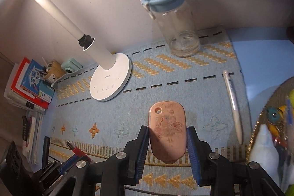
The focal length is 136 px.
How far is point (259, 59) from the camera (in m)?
0.240
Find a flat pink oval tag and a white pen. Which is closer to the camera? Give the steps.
Flat pink oval tag: pixel (166, 128), depth: about 11.8 cm
White pen: pixel (232, 103), depth: about 22.3 cm
Depths: 11.8 < 22.3
Closer: flat pink oval tag
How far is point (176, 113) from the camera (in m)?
0.122
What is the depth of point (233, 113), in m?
0.215
